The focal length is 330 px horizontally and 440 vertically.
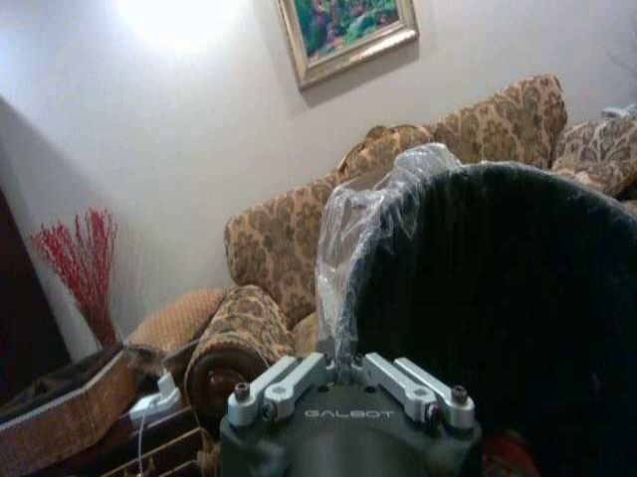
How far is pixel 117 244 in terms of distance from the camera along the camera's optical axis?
2.00 metres

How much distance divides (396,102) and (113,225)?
6.157ft

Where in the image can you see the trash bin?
(498, 319)

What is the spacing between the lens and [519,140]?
1.83 meters

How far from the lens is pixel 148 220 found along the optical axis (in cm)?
200.5

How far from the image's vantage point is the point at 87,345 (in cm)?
203.8

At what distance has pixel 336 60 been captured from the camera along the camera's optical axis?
2033 millimetres

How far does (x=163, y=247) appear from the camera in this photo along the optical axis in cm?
202.6

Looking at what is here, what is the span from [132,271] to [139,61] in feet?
3.16

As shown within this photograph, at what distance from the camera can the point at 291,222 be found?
5.885 ft

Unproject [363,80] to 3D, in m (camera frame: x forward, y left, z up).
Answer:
(2.068, -0.258, 0.777)

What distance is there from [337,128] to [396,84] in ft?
1.44

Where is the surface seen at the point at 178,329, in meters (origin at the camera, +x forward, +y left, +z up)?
(1.575, 0.709, -0.321)

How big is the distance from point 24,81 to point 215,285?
55.35 inches

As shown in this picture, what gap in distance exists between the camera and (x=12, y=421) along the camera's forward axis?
126.9 centimetres
